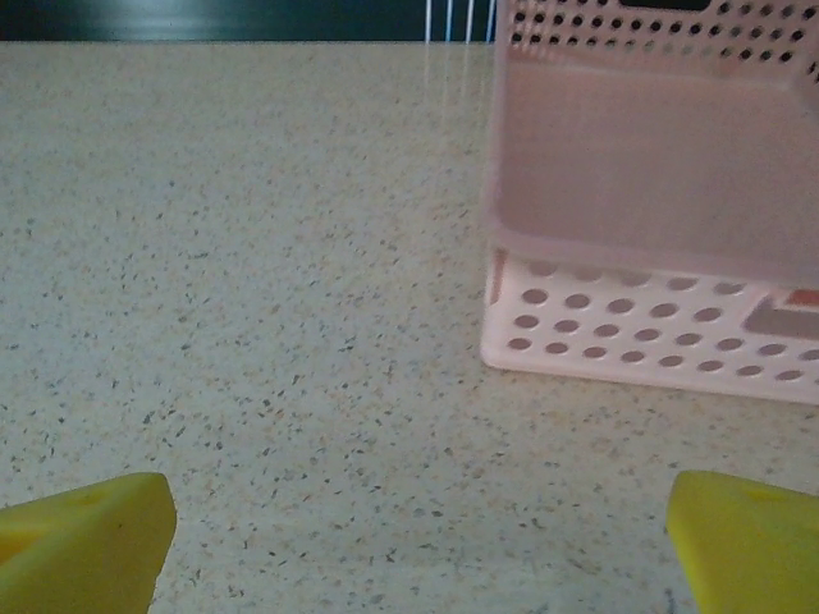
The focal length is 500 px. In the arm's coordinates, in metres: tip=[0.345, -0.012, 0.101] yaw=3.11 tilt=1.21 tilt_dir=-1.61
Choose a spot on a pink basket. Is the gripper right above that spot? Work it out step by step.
Pink basket: pixel (653, 333)
Spot straight below the gripper: (411, 612)
Gap right in the image ≈ 0.088 m
Gap up in the image ≈ 0.081 m
Image right, in the arm's axes = (cos(yaw), sin(yaw)) = (cos(3.11), sin(3.11)) = (-1.000, 0.032)
Image up, in the arm's axes = (-sin(yaw), cos(yaw)) = (-0.032, -1.000)
Move = gap right × image right + gap up × image up = 0.088 × (-1.000, 0.032) + 0.081 × (-0.032, -1.000) = (-0.091, -0.078) m
Goal = tip + move = (0.345, -0.012) + (-0.091, -0.078) = (0.254, -0.090) m
Length of the move = √((-0.091)² + (-0.078)²) = 0.120 m
Lined up (within 0.02 m)? 0.120 ≥ 0.02, so no
